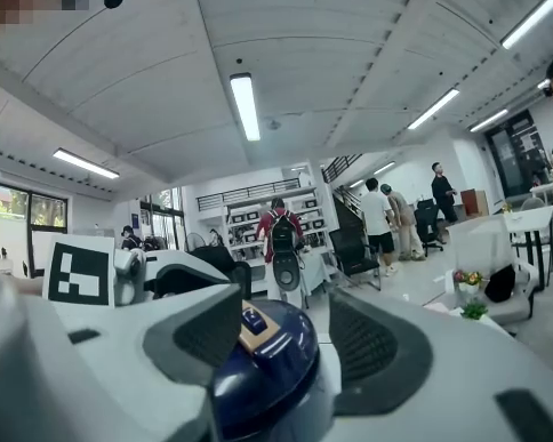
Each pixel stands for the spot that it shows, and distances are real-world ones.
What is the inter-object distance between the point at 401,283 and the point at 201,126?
3.72 metres

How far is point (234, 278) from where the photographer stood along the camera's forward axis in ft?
3.49

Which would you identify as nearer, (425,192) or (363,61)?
(363,61)

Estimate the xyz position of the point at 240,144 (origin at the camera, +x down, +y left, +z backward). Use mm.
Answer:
(-1348, 652, -2866)

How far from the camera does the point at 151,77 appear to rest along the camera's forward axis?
1174 millimetres

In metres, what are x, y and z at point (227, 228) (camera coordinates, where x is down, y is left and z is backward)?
(0.159, 0.930, -3.279)

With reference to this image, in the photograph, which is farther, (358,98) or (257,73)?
(358,98)

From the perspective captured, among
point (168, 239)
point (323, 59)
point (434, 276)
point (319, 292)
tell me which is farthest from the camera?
point (168, 239)

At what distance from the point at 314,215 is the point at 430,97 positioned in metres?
3.26

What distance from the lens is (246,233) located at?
329.5cm

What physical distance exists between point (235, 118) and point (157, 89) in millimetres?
1088

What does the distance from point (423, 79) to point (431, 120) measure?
1.64m

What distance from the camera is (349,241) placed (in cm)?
249.7

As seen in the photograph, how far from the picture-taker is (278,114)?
232.2cm

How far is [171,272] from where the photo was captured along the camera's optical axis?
19.1cm

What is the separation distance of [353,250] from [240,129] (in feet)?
8.36

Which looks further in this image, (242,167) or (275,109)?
(242,167)

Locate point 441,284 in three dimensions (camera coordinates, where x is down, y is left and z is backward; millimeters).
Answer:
(882, -2100, -1639)

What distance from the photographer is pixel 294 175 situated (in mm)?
5004

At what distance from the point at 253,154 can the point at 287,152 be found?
78.0cm

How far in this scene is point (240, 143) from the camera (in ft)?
9.28

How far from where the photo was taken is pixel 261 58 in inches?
51.95

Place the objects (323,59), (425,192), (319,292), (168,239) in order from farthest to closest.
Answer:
(168,239)
(425,192)
(319,292)
(323,59)
